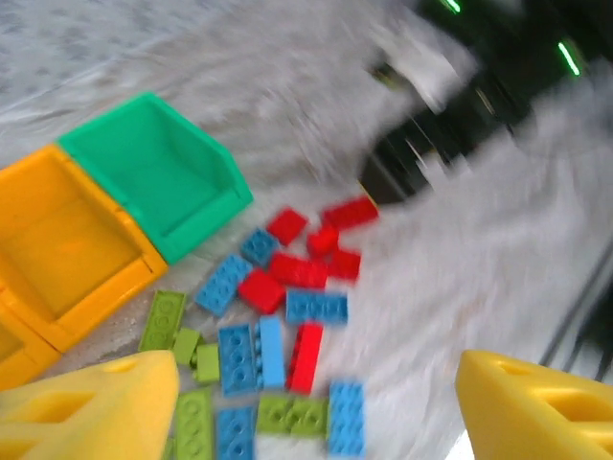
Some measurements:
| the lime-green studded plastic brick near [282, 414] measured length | 6.2 cm |
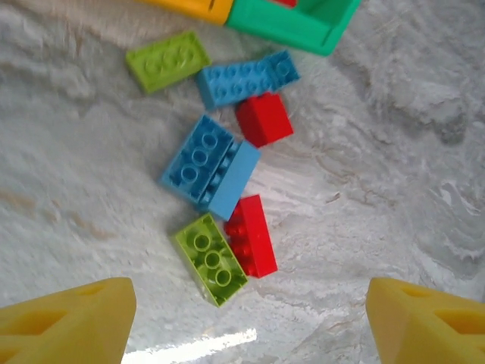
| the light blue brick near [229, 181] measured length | 6.4 cm |
